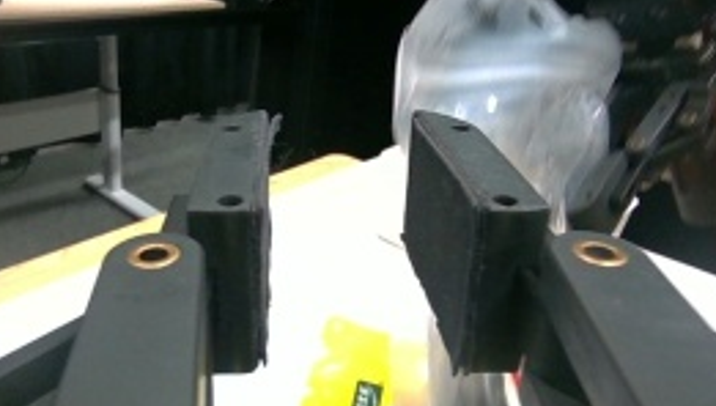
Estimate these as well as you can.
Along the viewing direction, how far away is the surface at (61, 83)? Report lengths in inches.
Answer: around 84.9in
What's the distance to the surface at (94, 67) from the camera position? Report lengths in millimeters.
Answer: around 2247mm
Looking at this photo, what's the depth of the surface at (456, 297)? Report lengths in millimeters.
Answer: around 92mm
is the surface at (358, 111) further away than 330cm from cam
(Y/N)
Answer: N
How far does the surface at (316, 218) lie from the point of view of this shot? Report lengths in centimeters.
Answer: around 68.7cm
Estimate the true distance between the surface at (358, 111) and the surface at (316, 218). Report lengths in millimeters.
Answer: around 922mm
